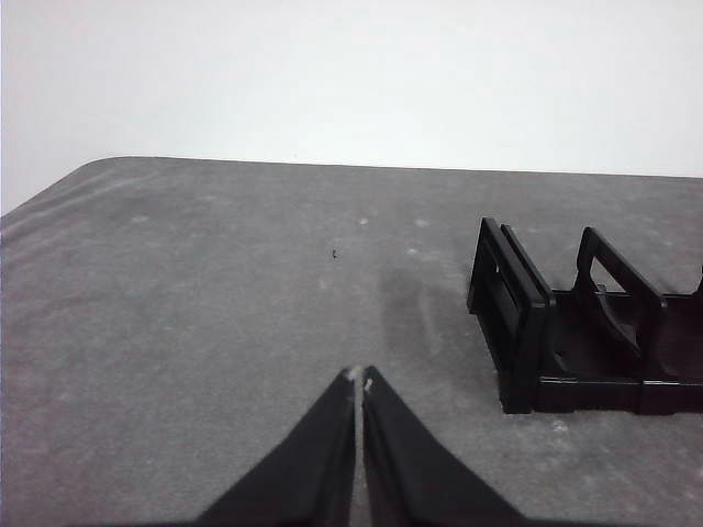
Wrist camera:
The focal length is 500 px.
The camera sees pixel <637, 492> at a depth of 258 millimeters.
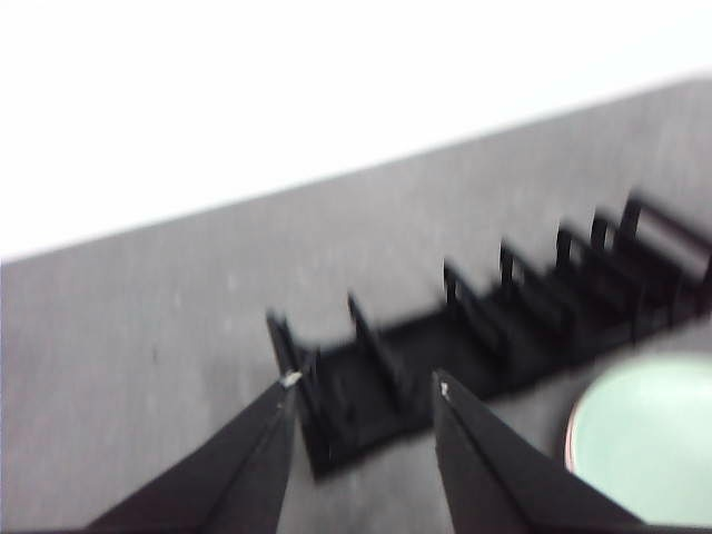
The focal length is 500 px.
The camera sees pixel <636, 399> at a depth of 408 millimeters.
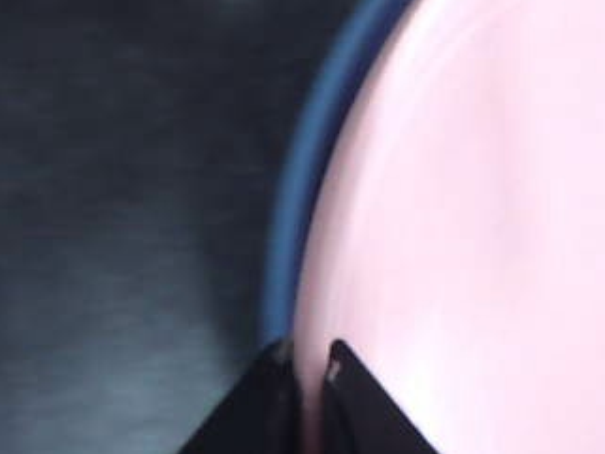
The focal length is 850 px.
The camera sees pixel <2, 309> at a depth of 154 millimeters.
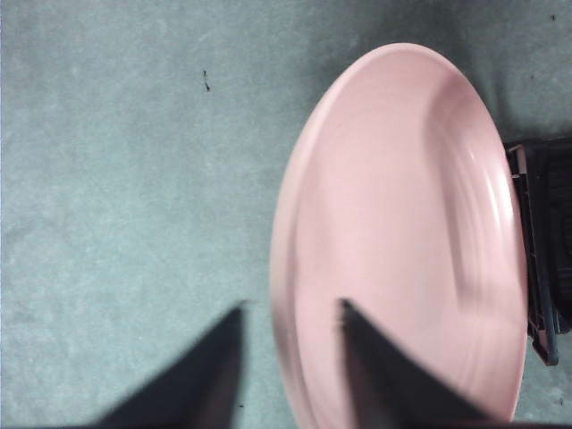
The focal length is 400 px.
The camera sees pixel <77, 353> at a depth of 354 millimeters.
